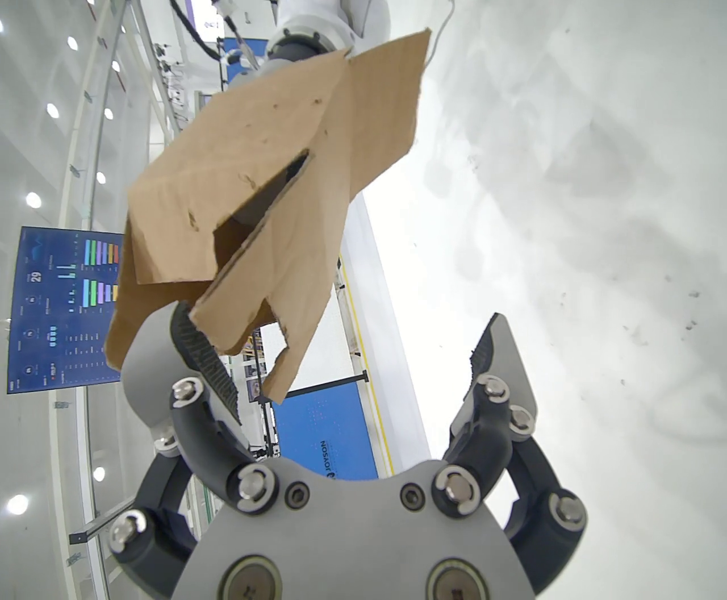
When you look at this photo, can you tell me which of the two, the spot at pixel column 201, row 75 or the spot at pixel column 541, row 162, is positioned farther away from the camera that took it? The spot at pixel column 201, row 75
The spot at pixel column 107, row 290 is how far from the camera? 2.671 m
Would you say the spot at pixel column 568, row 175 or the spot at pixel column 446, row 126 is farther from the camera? The spot at pixel column 446, row 126
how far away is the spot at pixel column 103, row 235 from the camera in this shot 2.743 m
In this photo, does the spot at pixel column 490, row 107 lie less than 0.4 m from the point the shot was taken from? Yes
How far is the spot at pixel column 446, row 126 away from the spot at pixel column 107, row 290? 3.526 m
